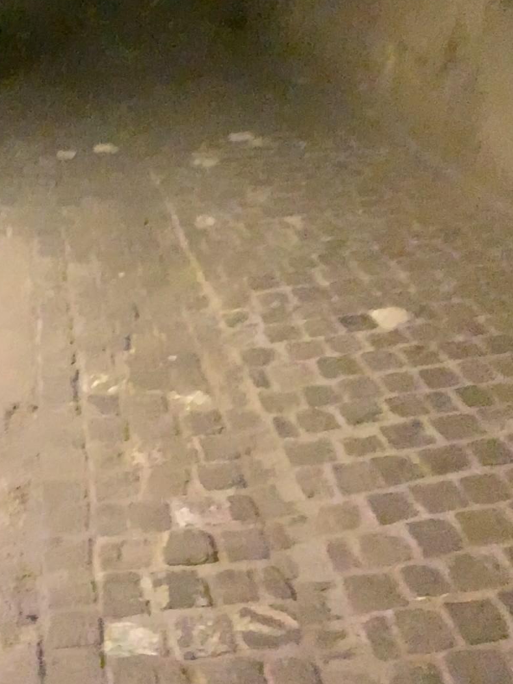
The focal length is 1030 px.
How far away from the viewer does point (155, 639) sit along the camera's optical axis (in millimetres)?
1853

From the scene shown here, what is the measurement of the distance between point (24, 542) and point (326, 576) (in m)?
0.59

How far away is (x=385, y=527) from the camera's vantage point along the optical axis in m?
2.15

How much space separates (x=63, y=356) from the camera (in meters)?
2.71

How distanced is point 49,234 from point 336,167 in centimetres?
128

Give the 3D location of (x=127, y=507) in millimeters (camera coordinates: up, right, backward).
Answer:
(-341, -269, -2171)

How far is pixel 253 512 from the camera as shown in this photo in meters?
2.19

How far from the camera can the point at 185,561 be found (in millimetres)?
2038

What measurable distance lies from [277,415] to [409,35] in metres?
2.60

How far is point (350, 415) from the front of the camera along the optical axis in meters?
2.51

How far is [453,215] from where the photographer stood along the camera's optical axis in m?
3.64

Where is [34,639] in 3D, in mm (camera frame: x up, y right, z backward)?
(-512, -386, -1829)

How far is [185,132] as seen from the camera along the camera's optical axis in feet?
14.9

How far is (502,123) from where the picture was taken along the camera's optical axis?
378cm

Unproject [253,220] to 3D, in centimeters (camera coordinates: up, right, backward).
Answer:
(43, -1, -364)
